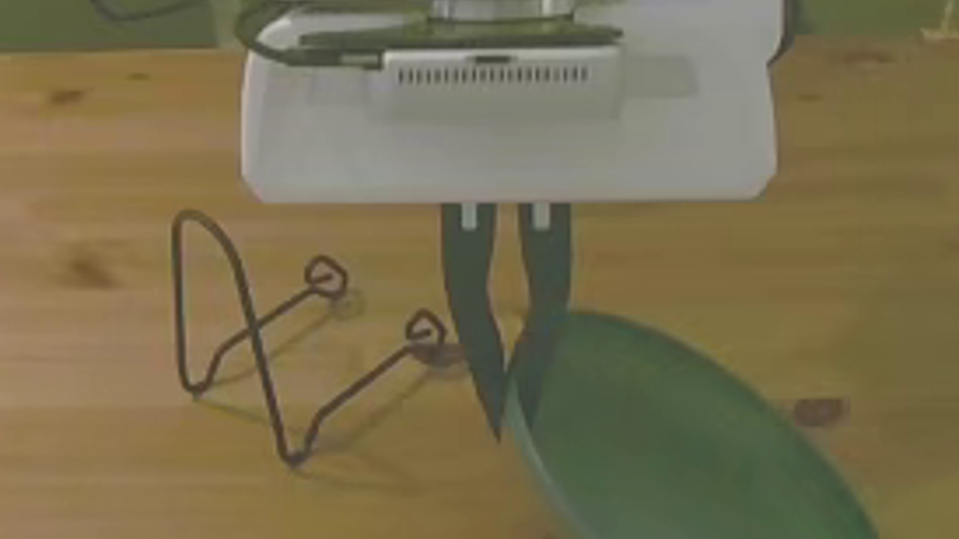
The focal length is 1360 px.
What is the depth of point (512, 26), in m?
0.476
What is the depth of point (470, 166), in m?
0.501
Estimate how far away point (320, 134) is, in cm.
50.5
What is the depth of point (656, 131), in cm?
49.1
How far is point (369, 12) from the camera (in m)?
0.484
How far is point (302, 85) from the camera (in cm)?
50.3
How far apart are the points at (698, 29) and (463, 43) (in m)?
0.083
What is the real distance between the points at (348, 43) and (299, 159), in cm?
4.8
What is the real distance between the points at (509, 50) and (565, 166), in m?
0.047
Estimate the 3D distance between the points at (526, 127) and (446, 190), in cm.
3.9
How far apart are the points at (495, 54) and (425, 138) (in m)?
0.040
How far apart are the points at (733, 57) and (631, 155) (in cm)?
5.0
